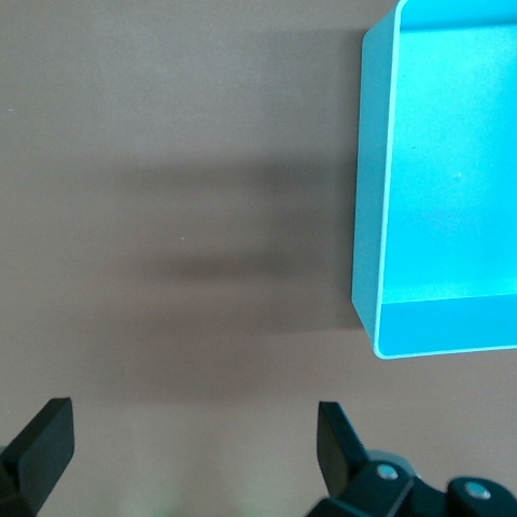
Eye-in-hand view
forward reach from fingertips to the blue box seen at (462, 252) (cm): 32.7
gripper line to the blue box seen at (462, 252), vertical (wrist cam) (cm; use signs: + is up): +3.1
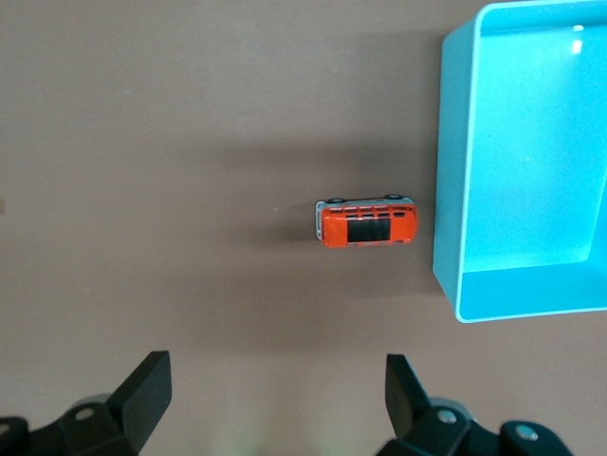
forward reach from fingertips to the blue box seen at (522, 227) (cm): 32.8
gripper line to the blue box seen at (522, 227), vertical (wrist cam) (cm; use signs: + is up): +2.4
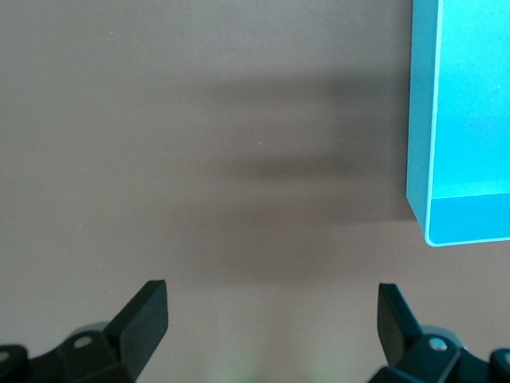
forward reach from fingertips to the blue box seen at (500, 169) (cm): 33.1
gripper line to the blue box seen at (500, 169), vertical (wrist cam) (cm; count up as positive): +1.0
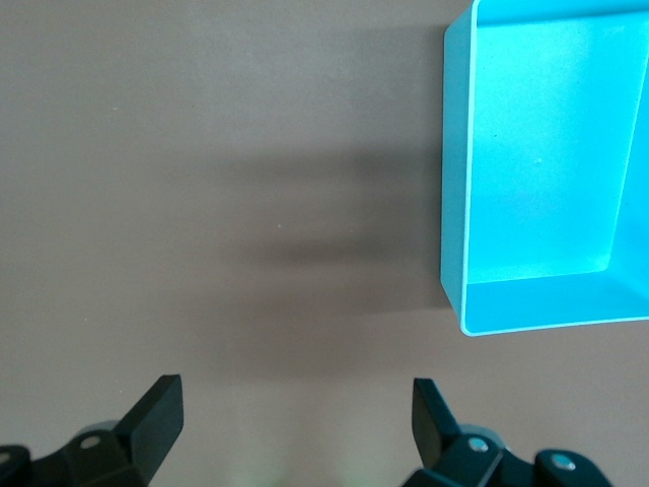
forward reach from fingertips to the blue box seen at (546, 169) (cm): 30.8
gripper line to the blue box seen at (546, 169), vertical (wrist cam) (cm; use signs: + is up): +11.3
